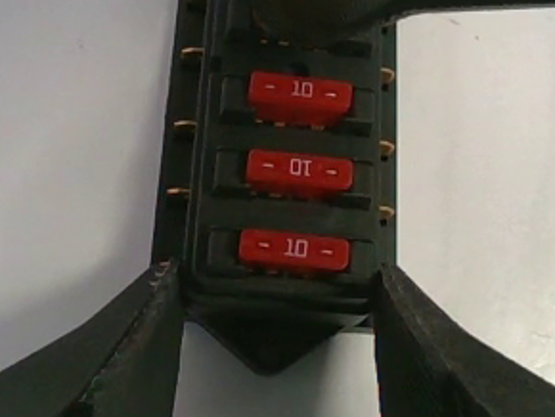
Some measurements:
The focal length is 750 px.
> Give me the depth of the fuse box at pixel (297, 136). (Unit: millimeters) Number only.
148
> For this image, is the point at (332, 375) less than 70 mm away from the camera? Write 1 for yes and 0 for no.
0
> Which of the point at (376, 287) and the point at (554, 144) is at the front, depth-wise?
point at (376, 287)
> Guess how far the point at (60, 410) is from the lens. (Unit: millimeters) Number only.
77
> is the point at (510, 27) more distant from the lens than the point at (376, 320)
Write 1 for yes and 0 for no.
1
